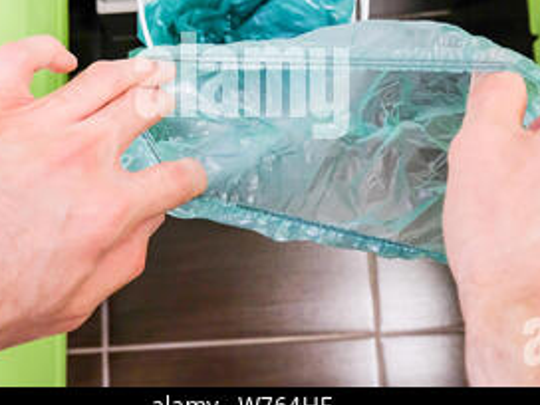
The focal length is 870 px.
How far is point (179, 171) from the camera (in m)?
0.69
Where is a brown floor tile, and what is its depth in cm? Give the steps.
Pixel: (239, 288)
Edges: (110, 298), (368, 284)
Apparent span = sqrt((368 - 110)^2 + (298 - 284)^2) = 258 px
True span: about 32.0 cm
Depth = focal length * true span / apparent span = 870 * 32.0 / 258 = 107.9 cm
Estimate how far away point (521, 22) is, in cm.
112.8
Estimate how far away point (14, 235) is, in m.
0.64
